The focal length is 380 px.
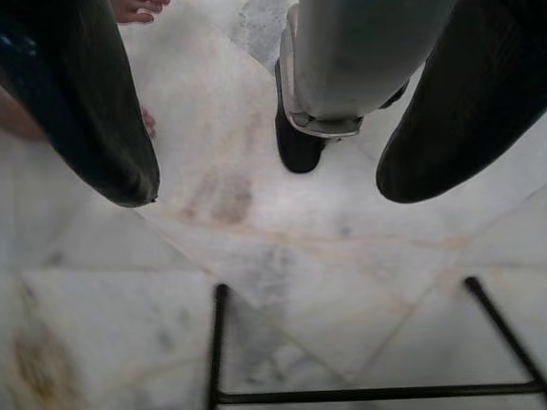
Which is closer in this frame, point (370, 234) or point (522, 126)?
point (522, 126)

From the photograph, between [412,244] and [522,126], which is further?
[412,244]

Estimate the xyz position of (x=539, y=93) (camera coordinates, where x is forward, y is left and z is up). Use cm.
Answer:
(6.4, -4.5, 1.9)

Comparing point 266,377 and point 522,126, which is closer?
point 522,126

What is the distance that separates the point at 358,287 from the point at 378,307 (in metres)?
0.048

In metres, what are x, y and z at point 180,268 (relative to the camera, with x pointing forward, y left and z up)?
(0.622, 0.154, -0.104)

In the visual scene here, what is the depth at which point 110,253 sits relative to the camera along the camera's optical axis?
0.630m

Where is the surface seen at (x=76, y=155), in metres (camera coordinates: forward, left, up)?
(0.067, 0.035, 0.009)

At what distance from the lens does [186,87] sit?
61.1cm

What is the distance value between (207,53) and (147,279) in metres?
0.380

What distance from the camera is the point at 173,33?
60.9 centimetres

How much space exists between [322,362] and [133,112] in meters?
0.628

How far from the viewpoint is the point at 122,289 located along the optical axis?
629 millimetres

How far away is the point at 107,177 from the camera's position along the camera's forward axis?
76mm

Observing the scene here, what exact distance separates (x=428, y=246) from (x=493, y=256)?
0.352 feet

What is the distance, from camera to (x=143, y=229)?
0.626 metres

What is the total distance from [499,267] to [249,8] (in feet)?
1.916

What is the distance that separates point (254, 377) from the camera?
2.061 feet

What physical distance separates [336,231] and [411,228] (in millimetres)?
123

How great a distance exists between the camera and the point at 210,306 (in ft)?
2.054

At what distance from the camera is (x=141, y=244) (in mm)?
627
